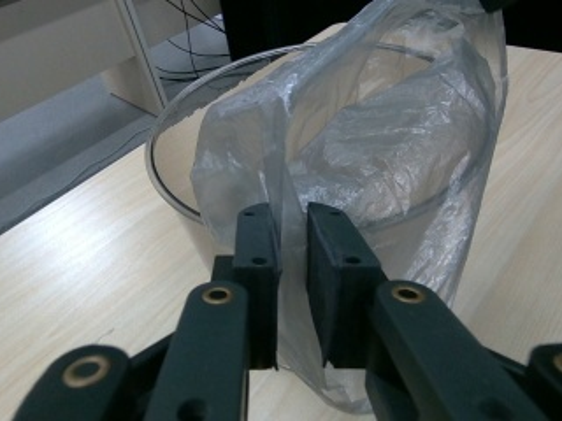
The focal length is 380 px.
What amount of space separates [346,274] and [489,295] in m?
0.255

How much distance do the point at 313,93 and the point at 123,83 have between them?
2005 millimetres

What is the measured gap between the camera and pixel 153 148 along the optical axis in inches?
7.51

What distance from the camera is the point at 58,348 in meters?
0.292

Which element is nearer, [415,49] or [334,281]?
[334,281]

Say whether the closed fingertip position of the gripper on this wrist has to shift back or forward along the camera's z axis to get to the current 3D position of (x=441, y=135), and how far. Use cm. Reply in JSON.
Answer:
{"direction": "forward", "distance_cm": 2.5}

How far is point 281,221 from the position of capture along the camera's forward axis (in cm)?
10.6

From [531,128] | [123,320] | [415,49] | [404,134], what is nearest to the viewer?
[404,134]

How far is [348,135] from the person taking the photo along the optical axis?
13.9cm

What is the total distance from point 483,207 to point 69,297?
14.71 inches

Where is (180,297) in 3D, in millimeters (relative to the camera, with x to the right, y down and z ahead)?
(-85, 73, 314)

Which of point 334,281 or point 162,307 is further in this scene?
point 162,307

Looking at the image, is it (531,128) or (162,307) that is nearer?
(162,307)

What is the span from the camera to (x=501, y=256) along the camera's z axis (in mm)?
306

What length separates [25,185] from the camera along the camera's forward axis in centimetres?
158.9

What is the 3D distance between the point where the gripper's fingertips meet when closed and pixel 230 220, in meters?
0.032

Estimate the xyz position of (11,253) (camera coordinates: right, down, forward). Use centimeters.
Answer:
(-27.8, 4.4, 37.5)

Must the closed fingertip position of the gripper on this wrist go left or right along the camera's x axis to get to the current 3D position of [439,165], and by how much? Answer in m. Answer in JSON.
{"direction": "right", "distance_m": 0.052}

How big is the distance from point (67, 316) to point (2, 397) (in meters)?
0.070

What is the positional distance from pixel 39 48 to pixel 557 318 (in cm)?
163.6

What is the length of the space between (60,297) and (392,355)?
343 mm

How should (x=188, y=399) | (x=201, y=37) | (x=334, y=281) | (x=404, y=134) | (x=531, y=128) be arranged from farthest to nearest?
(x=201, y=37) → (x=531, y=128) → (x=404, y=134) → (x=334, y=281) → (x=188, y=399)

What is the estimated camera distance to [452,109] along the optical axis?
0.470 feet

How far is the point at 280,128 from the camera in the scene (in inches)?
4.62

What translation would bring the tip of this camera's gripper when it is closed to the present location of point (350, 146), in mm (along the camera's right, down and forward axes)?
(21, -30, 22)

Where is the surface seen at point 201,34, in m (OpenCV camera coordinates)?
(-0.509, -1.121, 2.387)

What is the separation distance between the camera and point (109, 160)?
163.5cm
